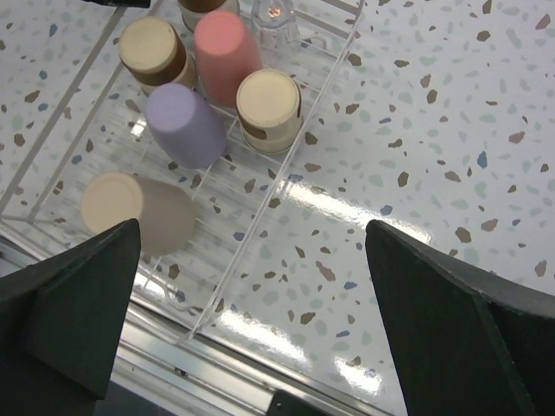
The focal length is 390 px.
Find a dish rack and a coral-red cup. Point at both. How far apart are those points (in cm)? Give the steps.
Dish rack: pixel (182, 284), depth: about 49.9 cm
Coral-red cup: pixel (226, 50), depth: about 38.7 cm
Difference in the image plane: about 26.8 cm
Depth difference = 49.9 - 38.7 = 11.2 cm
Straight-line distance = sqrt(difference in the image plane^2 + depth difference^2) = sqrt(26.8^2 + 11.2^2) = 29.0 cm
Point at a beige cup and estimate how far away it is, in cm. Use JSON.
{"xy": [115, 197], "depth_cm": 34.4}
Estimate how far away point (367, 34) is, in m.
0.54
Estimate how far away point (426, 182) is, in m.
0.49
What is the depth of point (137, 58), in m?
0.42
